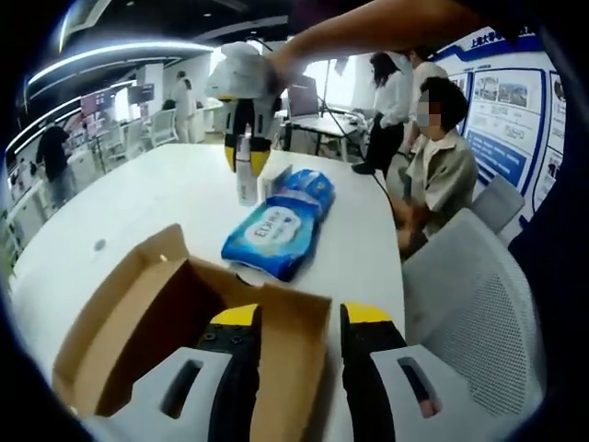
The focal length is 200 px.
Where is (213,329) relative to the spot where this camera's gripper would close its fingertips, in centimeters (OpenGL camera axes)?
(-3.6, 0.2, 5.5)

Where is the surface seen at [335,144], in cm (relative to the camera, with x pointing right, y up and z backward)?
(41.1, 92.5, -223.4)

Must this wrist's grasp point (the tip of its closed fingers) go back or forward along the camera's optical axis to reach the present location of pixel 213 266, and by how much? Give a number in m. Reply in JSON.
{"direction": "forward", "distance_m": 0.049}

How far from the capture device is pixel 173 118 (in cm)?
217.3

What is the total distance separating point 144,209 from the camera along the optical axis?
375mm

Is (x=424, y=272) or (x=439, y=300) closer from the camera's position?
(x=439, y=300)

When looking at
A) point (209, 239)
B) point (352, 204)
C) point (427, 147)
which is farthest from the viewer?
point (427, 147)

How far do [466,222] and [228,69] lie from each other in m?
0.381

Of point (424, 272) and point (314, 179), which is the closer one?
point (424, 272)

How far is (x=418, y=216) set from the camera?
2.683ft

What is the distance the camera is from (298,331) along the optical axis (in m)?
0.203

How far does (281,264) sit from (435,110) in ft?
2.834

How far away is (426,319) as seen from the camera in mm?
215

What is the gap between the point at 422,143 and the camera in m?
0.775

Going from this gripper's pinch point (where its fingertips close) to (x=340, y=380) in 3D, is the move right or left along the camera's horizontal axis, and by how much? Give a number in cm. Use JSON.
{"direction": "right", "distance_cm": 4.7}

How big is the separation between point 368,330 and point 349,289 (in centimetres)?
20.5

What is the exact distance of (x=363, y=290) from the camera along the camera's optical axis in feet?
0.885

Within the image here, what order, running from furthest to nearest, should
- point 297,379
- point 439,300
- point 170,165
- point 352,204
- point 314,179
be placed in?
point 170,165
point 352,204
point 314,179
point 439,300
point 297,379

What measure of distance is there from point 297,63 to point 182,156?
698 millimetres

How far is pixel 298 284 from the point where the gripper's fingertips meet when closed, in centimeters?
15.4

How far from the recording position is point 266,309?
195 mm

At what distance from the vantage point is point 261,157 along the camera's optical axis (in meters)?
0.275

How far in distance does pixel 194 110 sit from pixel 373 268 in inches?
145.96

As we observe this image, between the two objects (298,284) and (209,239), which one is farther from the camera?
(209,239)

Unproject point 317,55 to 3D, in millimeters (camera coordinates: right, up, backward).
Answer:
(22, 241, -210)

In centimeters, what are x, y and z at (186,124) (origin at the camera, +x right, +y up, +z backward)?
(-197.4, 162.0, -260.5)

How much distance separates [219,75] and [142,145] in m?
2.662
